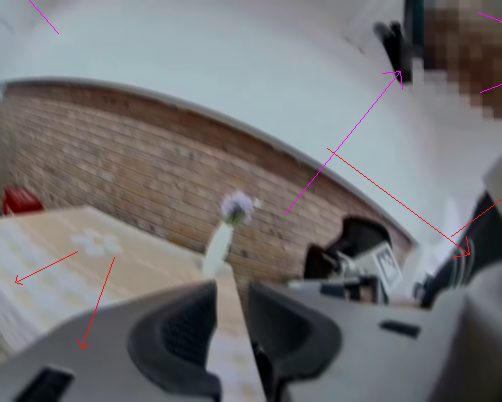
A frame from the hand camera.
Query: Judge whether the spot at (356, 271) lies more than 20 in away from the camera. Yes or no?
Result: no
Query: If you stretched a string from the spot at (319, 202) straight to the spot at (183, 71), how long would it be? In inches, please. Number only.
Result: 45.3
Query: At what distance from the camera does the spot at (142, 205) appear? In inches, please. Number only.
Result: 29.2
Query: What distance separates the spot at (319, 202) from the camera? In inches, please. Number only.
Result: 40.0
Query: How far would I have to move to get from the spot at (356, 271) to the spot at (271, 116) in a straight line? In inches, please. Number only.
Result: 31.3
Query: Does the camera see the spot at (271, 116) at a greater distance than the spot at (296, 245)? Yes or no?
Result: no
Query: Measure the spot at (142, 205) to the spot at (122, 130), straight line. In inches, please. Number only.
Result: 19.1
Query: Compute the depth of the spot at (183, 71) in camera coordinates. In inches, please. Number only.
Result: 25.2
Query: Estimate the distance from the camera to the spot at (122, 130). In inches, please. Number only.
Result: 27.3
